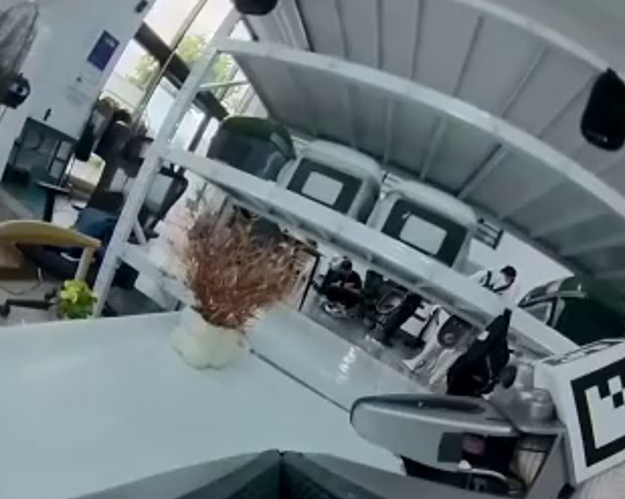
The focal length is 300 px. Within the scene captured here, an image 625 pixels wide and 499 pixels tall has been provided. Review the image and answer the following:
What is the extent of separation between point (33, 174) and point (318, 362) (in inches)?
152.20

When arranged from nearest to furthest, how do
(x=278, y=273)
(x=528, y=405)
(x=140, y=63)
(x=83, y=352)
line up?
(x=528, y=405) < (x=83, y=352) < (x=278, y=273) < (x=140, y=63)

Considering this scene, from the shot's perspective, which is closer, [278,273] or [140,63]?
[278,273]

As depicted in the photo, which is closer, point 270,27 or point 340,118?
point 340,118

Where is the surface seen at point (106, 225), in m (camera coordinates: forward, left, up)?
(1.249, 0.951, 0.145)

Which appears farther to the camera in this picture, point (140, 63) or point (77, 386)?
point (140, 63)

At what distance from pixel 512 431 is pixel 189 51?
5942 mm

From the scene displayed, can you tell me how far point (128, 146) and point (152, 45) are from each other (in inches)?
142.54

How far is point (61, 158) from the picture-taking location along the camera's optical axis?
3.025m

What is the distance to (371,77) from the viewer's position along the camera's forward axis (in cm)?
82.6

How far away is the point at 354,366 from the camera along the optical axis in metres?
0.977

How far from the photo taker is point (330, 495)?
6.6cm

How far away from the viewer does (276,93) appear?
1.210m

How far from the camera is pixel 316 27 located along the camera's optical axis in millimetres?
1296

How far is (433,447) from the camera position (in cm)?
14.6

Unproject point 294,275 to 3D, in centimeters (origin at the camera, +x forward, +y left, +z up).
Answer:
(45.3, 2.7, -3.9)

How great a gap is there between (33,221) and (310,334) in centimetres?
94.3

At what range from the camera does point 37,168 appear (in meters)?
2.743

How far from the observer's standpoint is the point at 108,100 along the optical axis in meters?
3.419

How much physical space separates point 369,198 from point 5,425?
38.54 inches

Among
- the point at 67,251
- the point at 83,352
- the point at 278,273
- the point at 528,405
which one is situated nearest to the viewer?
the point at 528,405

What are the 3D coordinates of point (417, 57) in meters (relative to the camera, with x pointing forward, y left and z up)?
(1.211, -0.449, 0.816)

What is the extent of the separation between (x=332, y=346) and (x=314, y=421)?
2.108 ft
